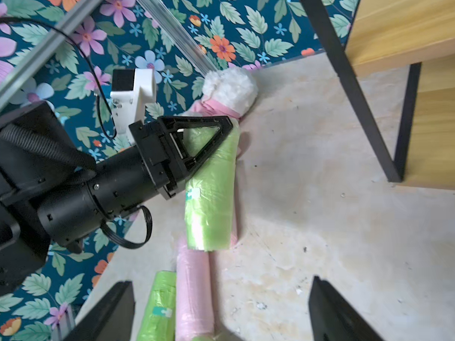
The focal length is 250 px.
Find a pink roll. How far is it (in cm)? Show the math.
Location: (193, 298)
Edge pixels: (176, 290), (210, 291)
Apparent size = √((210 - 176)² + (291 - 290)²) = 34 px
Actual size ≈ 4.8 cm
Depth = focal length × actual size / apparent size = 250 × 4.8 / 34 = 35.3 cm
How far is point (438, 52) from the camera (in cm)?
15.2
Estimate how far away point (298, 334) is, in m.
0.270
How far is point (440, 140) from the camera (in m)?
0.274
